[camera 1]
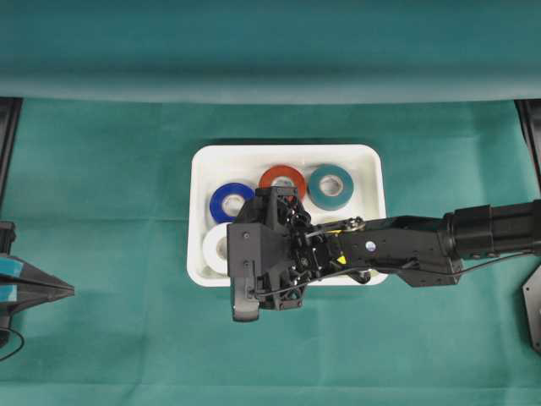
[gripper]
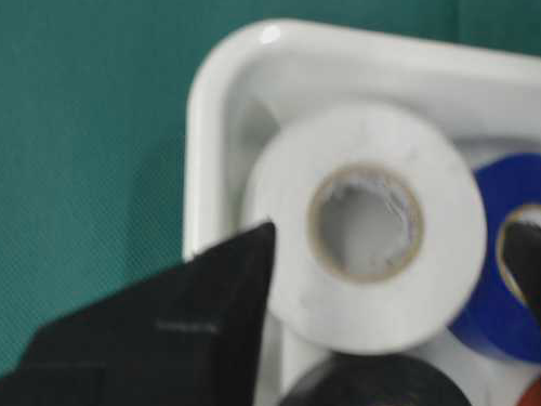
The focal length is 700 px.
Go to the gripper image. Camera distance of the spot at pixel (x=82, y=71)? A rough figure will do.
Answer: Depth: 231 mm.
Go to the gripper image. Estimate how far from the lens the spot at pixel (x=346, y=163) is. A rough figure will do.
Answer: About 217 mm from the camera.
